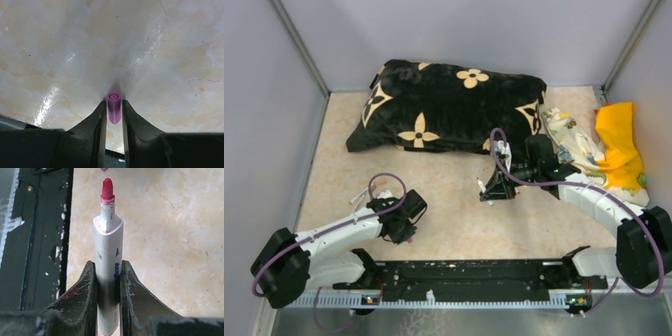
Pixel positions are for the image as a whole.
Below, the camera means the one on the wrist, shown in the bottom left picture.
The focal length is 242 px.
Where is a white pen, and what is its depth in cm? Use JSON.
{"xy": [107, 258], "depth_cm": 10.4}
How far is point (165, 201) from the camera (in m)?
0.328
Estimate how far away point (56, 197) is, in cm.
41.0
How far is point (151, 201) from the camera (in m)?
0.336
